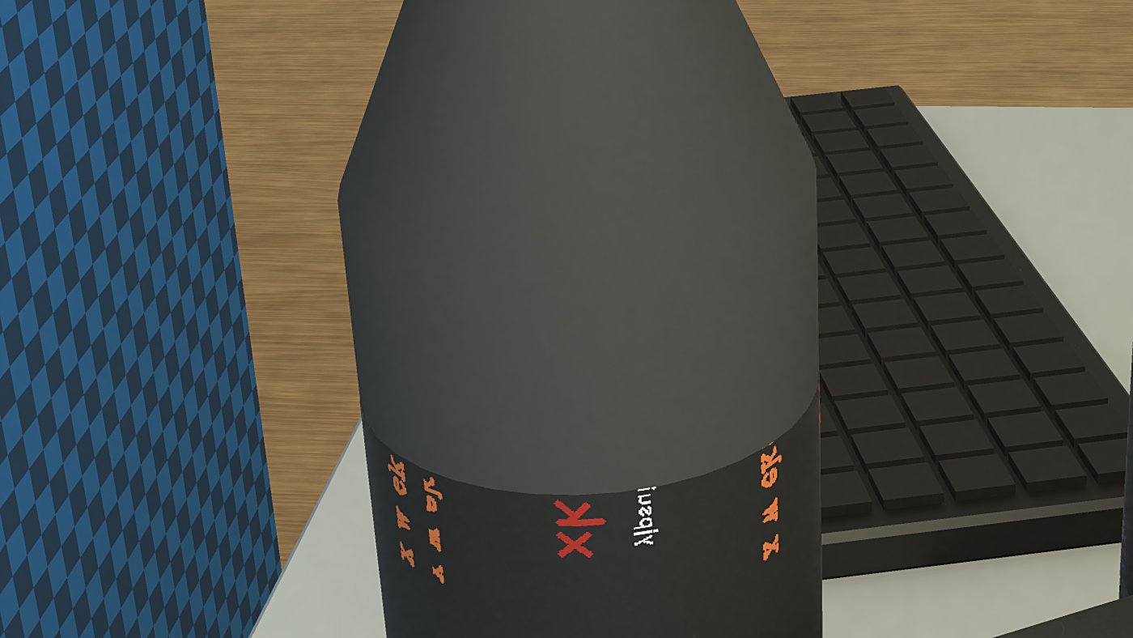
1. the surface at (x=785, y=629) further than 90 cm from cam
(Y/N)
N
2. Is the surface at (x=824, y=604) farther from the camera than the surface at (x=385, y=410), or is it the other way around? Answer in a sentence.
Comparing the surface at (x=385, y=410) and the surface at (x=824, y=604), the more distant object is the surface at (x=824, y=604).
3. What's the distance from my viewpoint to the surface at (x=455, y=534) (centimetres)? Round it. Answer in a sentence.
The distance between the lens and the surface at (x=455, y=534) is 36 cm.
4. Quick one: the surface at (x=902, y=34) or the surface at (x=595, y=186), which is farther out from the camera? Answer in a sentence.
From the camera's viewpoint, the farther of the surface at (x=595, y=186) and the surface at (x=902, y=34) is the surface at (x=902, y=34).
5. How far off is the surface at (x=498, y=487) from whoever took this picture (centimetres)? Round it. Answer in a sentence.
The depth of the surface at (x=498, y=487) is 35 cm.
